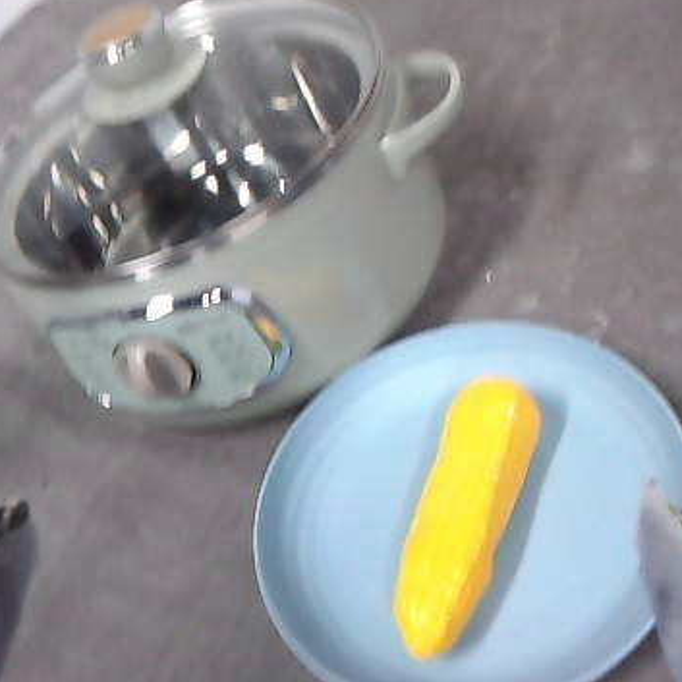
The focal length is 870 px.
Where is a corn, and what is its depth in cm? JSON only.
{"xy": [468, 514], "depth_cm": 36.9}
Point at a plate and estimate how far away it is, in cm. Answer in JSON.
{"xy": [580, 439], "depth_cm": 41.4}
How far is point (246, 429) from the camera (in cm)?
49.4
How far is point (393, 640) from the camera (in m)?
0.38
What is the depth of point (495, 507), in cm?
37.5
